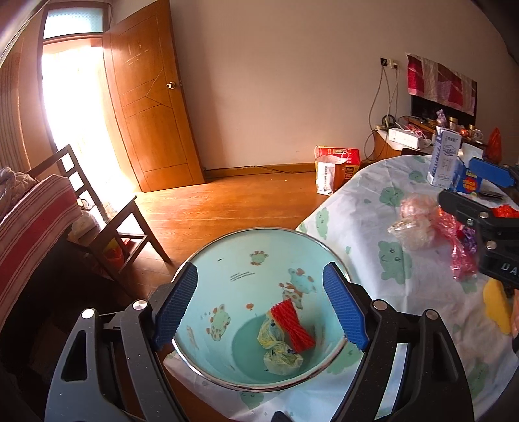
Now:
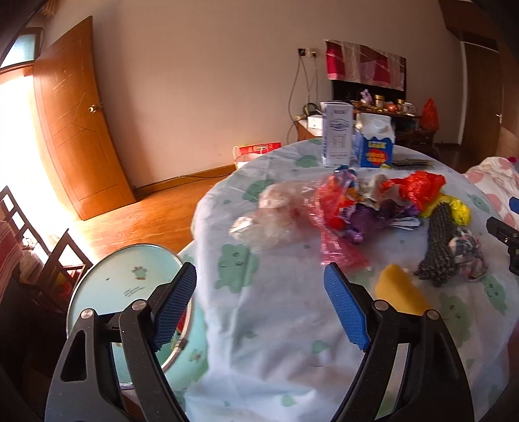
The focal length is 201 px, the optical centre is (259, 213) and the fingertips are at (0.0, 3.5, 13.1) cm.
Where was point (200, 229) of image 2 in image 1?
[345, 222]
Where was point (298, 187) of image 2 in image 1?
[431, 201]
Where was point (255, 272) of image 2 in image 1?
[412, 268]
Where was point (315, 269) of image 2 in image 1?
[446, 270]
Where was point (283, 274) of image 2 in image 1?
[429, 272]
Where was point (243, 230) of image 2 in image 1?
[405, 230]
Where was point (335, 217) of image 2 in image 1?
[462, 231]
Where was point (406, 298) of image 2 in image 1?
[503, 304]
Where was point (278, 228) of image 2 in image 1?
[424, 233]
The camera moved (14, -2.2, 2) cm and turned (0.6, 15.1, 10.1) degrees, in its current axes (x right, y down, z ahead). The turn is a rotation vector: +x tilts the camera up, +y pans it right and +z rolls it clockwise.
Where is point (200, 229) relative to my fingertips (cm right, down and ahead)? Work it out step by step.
Match in image 1: (345, 222)
Lens distortion: too large to triangulate
Depth ≈ 28.4 cm
Right of the camera ≈ -8.7 cm
Down from the camera ≈ 2.3 cm
From the fingertips = (right, down, depth) - fingertips = (-8.7, 2.3, 28.4) - (0.0, 3.5, 13.1) = (-8.7, -1.2, 15.3) cm
Is that point where the fingertips would close? no
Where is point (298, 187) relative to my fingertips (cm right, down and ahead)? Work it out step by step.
Match in image 1: (431, 201)
Lens distortion: too large to triangulate
Depth ≈ 25.5 cm
Right of the camera ≈ 5.1 cm
Down from the camera ≈ -3.3 cm
From the fingertips = (right, down, depth) - fingertips = (5.1, -3.3, 25.5) - (0.0, 3.5, 13.1) = (5.1, -6.8, 12.4) cm
Is that point where the fingertips would close? no
